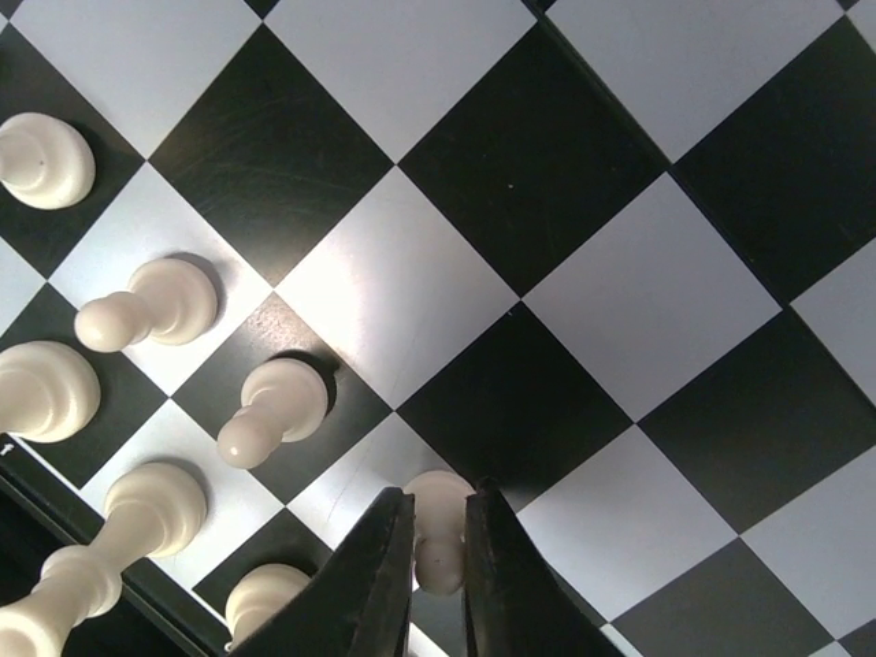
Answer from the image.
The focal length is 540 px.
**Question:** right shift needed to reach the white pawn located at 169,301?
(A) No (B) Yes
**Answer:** (A)

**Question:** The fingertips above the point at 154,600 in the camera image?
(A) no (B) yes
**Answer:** (B)

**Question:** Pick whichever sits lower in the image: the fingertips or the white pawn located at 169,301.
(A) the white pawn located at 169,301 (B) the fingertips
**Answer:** (B)

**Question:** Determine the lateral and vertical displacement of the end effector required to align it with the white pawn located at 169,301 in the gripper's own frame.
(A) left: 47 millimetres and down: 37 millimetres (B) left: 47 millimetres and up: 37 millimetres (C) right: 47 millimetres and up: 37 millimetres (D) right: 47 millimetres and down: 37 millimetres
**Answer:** (B)

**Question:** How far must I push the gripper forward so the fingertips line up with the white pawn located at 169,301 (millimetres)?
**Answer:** 11 millimetres

